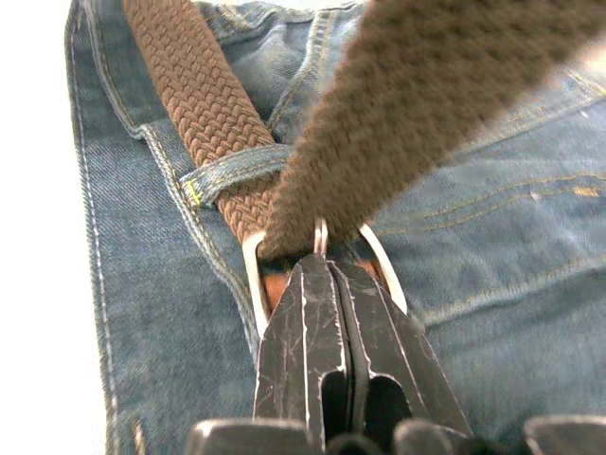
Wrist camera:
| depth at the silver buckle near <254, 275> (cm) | 10.3 |
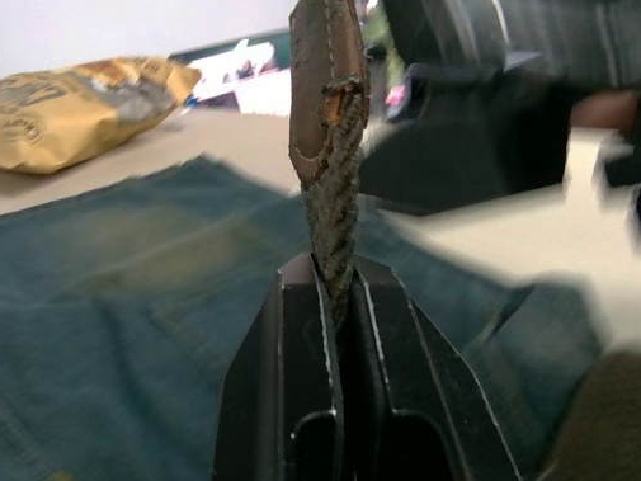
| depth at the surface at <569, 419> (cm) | 17.1 |
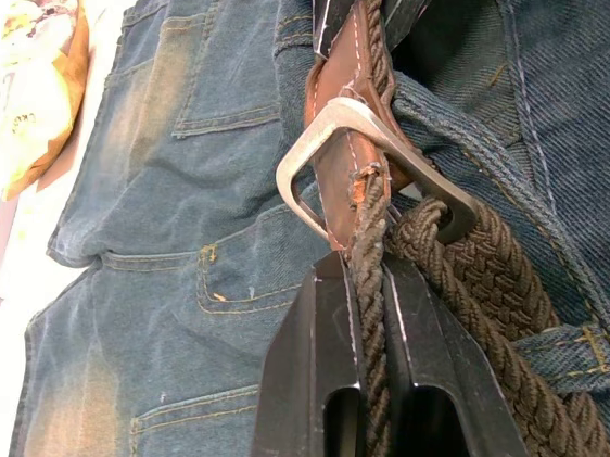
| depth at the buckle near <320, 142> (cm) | 10.7 |
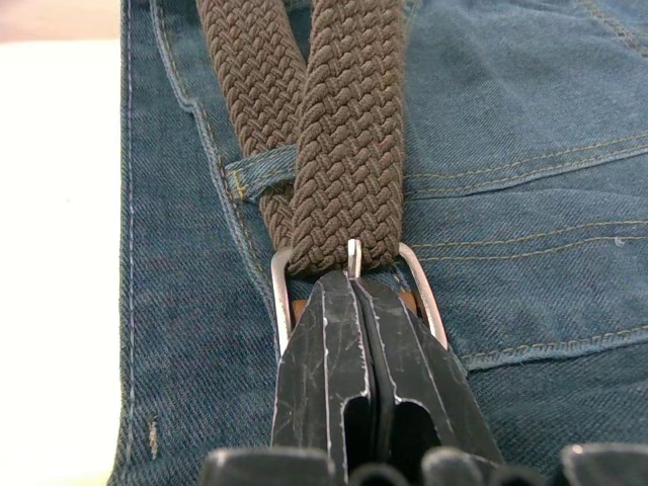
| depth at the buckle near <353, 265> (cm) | 9.7 |
